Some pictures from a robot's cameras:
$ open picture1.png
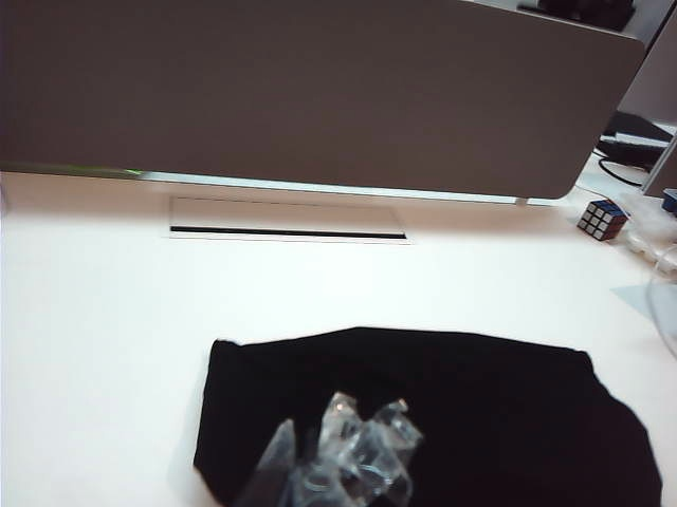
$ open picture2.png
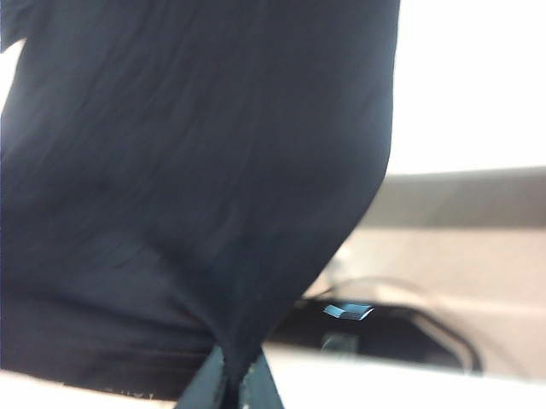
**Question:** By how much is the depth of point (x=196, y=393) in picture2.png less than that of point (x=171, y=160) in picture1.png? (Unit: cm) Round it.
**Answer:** 66 cm

